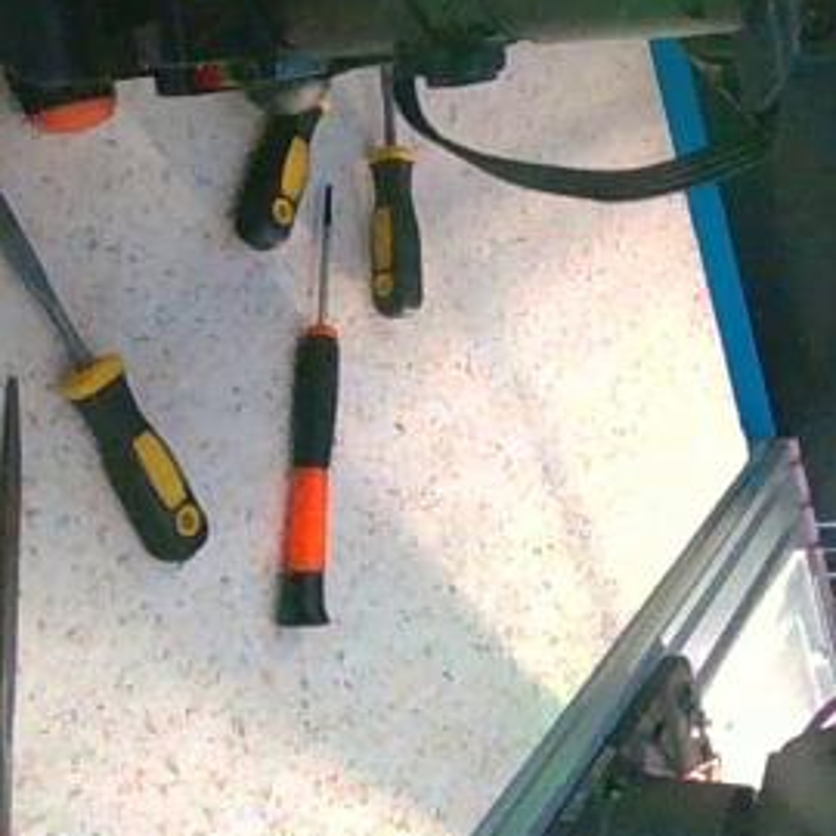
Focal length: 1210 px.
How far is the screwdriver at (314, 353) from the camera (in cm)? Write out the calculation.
True size ≈ 14.1 cm
Edge pixels: (301, 627), (323, 197)
Apparent size = sqrt((323 - 301)^2 + (627 - 197)^2) = 431 px
Depth = focal length * true size / apparent size = 1210 * 14.1 / 431 = 39.6 cm
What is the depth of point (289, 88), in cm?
36.6
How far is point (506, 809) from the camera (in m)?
0.47
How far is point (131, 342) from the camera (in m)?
0.34
